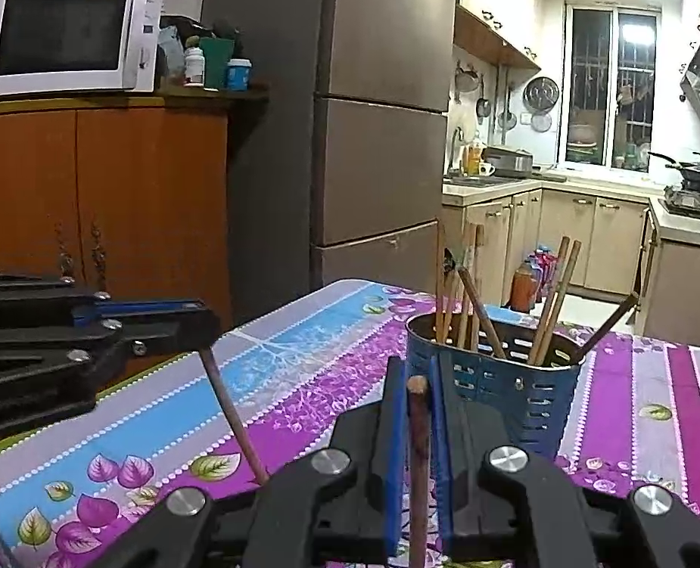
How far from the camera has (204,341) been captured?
18.4 centimetres

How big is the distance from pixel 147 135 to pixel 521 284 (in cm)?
234.2

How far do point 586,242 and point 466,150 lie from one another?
1058mm

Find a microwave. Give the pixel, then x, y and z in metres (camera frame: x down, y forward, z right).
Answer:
(62, 32), at (-0.465, 0.677, -0.582)

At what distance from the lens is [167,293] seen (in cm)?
105.8

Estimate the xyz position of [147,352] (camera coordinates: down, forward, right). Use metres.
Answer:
(0.026, 0.162, -0.077)

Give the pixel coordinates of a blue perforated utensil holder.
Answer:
(497, 395)

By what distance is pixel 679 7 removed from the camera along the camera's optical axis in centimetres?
236.0

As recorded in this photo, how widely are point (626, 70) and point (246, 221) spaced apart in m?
3.247

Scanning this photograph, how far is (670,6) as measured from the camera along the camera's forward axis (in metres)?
2.410

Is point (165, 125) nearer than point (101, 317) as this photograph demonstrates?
No

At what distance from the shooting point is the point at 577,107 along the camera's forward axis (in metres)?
3.159

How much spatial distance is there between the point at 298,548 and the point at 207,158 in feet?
3.661

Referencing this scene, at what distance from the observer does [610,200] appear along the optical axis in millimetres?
2735

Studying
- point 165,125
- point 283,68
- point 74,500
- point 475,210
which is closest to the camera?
point 74,500

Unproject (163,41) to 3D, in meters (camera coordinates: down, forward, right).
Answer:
(-0.552, 0.921, -0.457)

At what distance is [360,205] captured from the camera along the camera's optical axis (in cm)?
116.0

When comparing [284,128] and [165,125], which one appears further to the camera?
[284,128]

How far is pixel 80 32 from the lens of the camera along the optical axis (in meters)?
0.699
